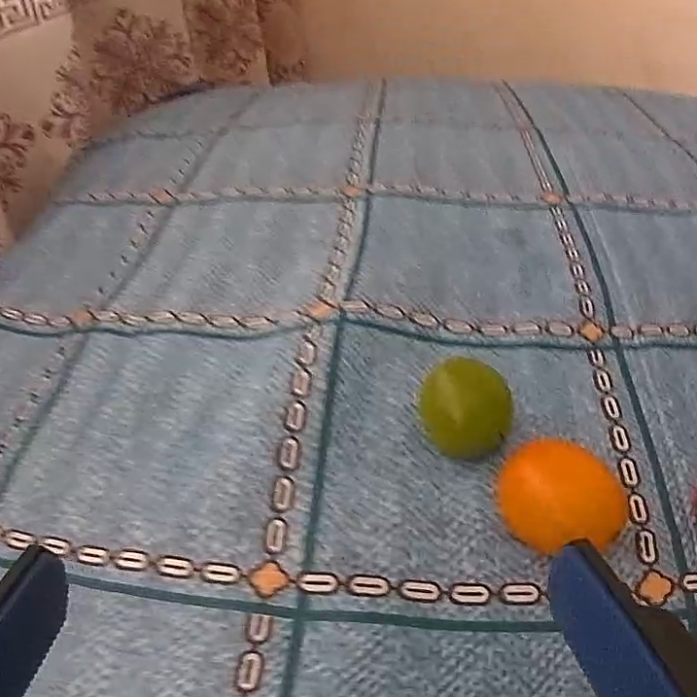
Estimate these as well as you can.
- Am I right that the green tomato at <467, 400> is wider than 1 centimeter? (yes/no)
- yes
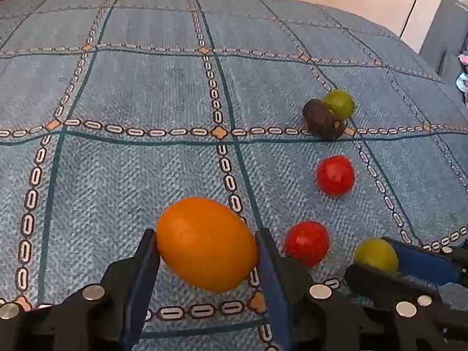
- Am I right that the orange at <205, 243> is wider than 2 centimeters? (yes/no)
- yes
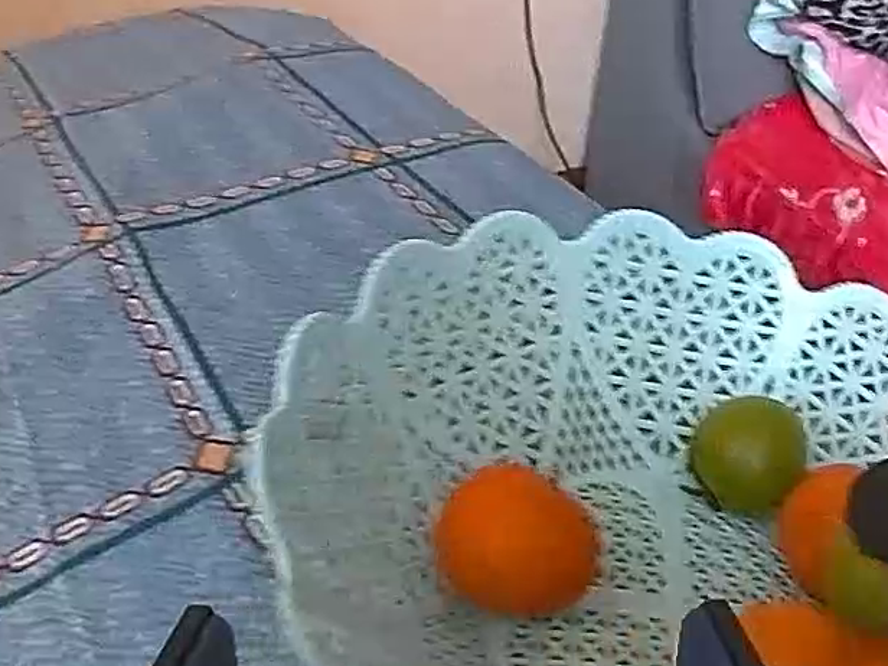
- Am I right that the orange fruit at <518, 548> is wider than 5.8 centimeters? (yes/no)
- no
